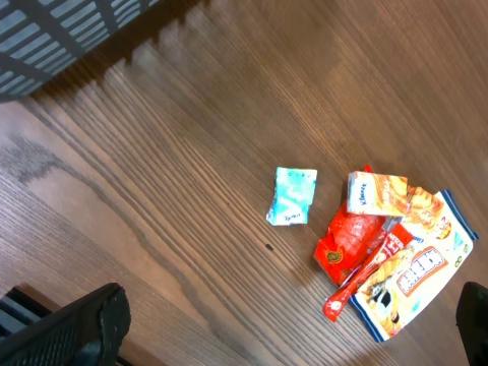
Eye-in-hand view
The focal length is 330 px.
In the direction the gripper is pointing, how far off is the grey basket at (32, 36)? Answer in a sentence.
The grey basket at (32, 36) lies ahead of the gripper tips, along the gripper axis, by 15.6 cm.
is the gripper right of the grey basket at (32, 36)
Yes.
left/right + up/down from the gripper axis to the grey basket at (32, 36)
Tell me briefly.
Shift 16.5 cm to the left and 6.5 cm up.
